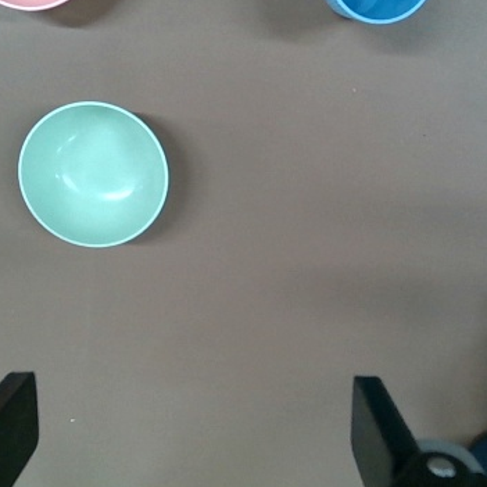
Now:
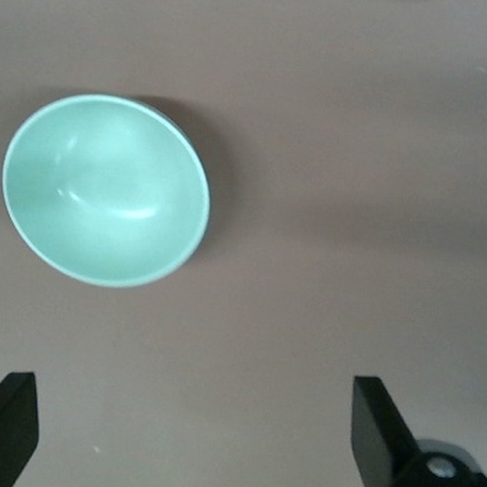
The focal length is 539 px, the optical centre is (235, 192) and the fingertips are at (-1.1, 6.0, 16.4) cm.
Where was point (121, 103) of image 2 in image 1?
[108, 107]
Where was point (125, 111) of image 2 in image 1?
[111, 114]
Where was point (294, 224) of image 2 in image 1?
[232, 205]
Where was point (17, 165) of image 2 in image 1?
[31, 152]
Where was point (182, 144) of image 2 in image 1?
[150, 138]
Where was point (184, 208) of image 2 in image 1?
[151, 187]
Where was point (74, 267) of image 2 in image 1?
[67, 231]
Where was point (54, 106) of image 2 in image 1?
[61, 109]
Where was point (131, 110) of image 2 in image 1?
[115, 113]
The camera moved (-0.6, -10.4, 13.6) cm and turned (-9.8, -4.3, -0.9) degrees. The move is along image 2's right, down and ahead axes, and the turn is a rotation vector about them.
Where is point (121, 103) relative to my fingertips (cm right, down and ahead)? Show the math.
Same point in image 1: (108, 107)
Lens distortion: small
With the camera's turn undone = (108, 107) rotated by (9.8, 4.3, 0.9) degrees = (148, 9)
Disparity in y = 9 - 103 = -94 px
Pixels from centre = 9 - 192 = -183 px
Depth = (focal length * move down - pixels from centre * move ahead) / disparity = (539 * (-10.4) - (-183) * 13.6) / (-94) = (-5605.6 - (-2488.8)) / (-94) = -3116.8 / (-94) = 33.2 cm
Right of the camera = (x - centre x) * depth / focal length = (121 - 235) * 33.2 / 539 = -7.0 cm
Down from the camera = (y - centre y) * depth / focal length = (103 - 192) * 33.2 / 539 = -5.5 cm
Offset = (right, down, depth) - fingertips = (-7.0, -5.5, 33.2) - (-1.1, 6.0, 16.4) = (-5.9, -11.5, 16.8) cm
If I closed now, would that point be between the fingertips? no
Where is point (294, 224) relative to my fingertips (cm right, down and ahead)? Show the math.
Same point in image 1: (232, 205)
Lens distortion: small
With the camera's turn undone = (232, 205) rotated by (9.8, 4.3, 0.9) degrees = (273, 112)
Disparity in y = 112 - 224 = -112 px
Pixels from centre = 112 - 192 = -80 px
Depth = (focal length * move down - pixels from centre * move ahead) / disparity = (539 * (-10.4) - (-80) * 13.6) / (-112) = (-5605.6 - (-1088)) / (-112) = -4517.6 / (-112) = 40.3 cm
Right of the camera = (x - centre x) * depth / focal length = (294 - 235) * 40.3 / 539 = 4.4 cm
Down from the camera = (y - centre y) * depth / focal length = (224 - 192) * 40.3 / 539 = 2.4 cm
Offset = (right, down, depth) - fingertips = (4.4, 2.4, 40.3) - (-1.1, 6.0, 16.4) = (5.5, -3.6, 23.9) cm
If I closed now, would that point be between the fingertips? no
